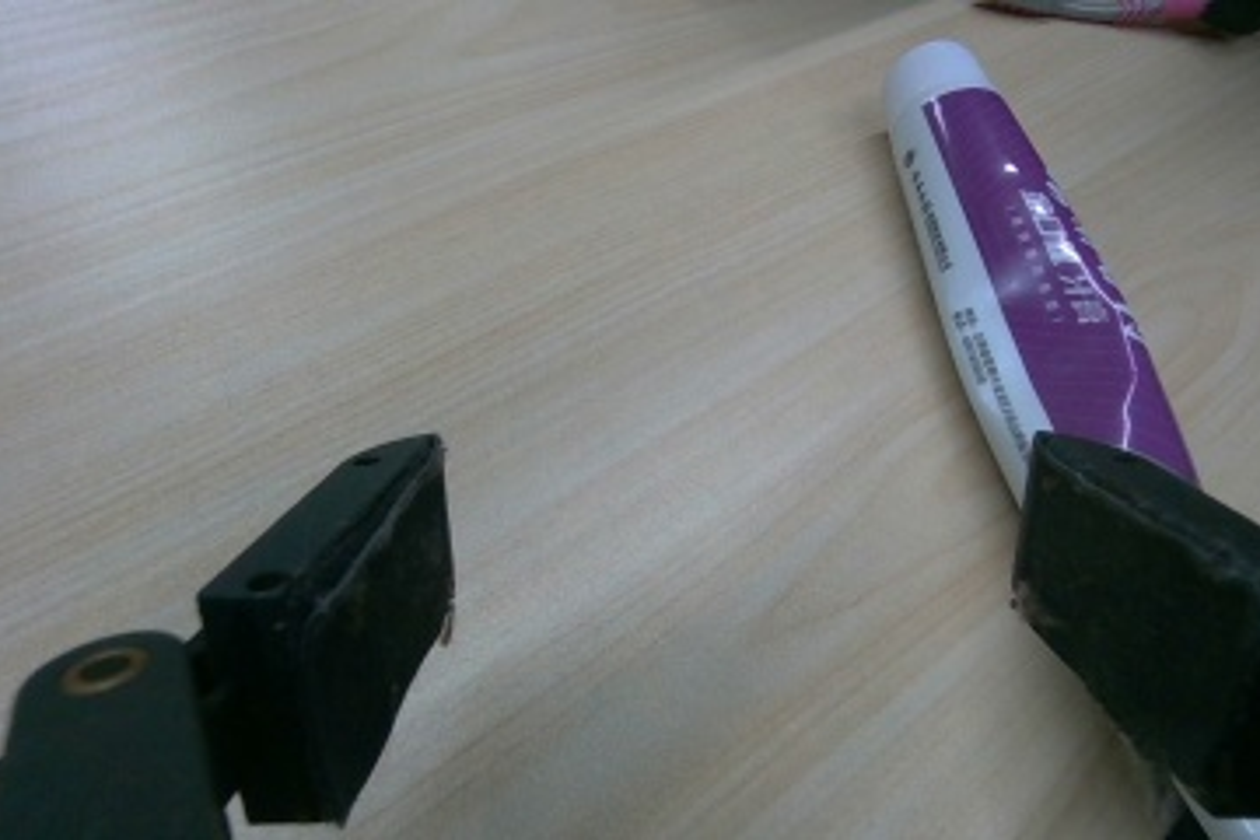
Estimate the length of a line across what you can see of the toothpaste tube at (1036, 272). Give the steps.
Real span ≈ 3.4 cm
Endpoints: (943, 313), (1094, 248)
Span in the image = √((1094 - 943)² + (313 - 248)²) = 164 px
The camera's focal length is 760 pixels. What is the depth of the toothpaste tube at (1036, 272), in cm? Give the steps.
Distance from the camera = focal length · real span / span in the image = 760 · 3.4 / 164 = 15.8 cm
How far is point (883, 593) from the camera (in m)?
0.142
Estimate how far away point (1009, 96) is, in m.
0.246
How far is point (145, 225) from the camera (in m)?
0.164
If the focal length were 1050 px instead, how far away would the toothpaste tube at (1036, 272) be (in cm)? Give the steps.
Distance from the camera = focal length · real span / span in the image = 1050 · 3.4 / 164 = 21.8 cm
